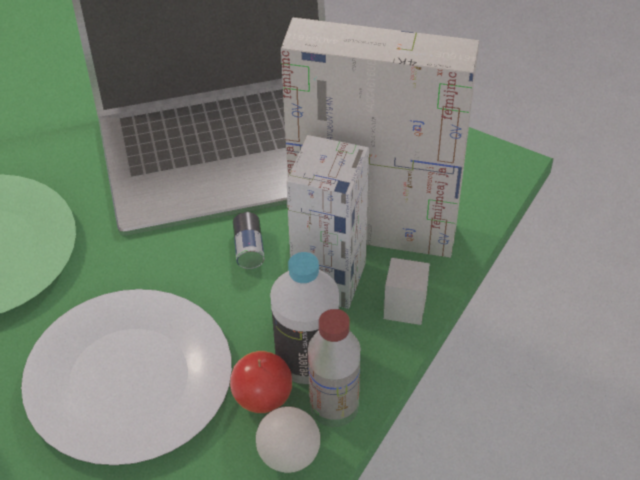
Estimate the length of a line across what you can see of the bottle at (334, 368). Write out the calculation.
True size ≈ 4.9 cm
Endpoints: (309, 368), (359, 368)
Apparent size = 359 - 309 = 50 px
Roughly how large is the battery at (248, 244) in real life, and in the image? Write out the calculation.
True size ≈ 6.7 cm
Endpoints: (244, 213), (251, 268)
Apparent size = sqrt((251 - 244)^2 + (268 - 213)^2) = 55 px
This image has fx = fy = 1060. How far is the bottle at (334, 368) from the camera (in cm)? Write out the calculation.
Depth = focal length * true size / apparent size = 1060 * 4.9 / 50 = 103.9 cm
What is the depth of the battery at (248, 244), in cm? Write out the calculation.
Depth = focal length * true size / apparent size = 1060 * 6.7 / 55 = 129.1 cm
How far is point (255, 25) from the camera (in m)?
1.387
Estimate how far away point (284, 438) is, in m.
1.032
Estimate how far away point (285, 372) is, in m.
1.097
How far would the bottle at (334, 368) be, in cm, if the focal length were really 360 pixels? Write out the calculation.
Depth = focal length * true size / apparent size = 360 * 4.9 / 50 = 35.3 cm
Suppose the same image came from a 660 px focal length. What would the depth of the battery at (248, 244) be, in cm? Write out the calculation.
Depth = focal length * true size / apparent size = 660 * 6.7 / 55 = 80.4 cm
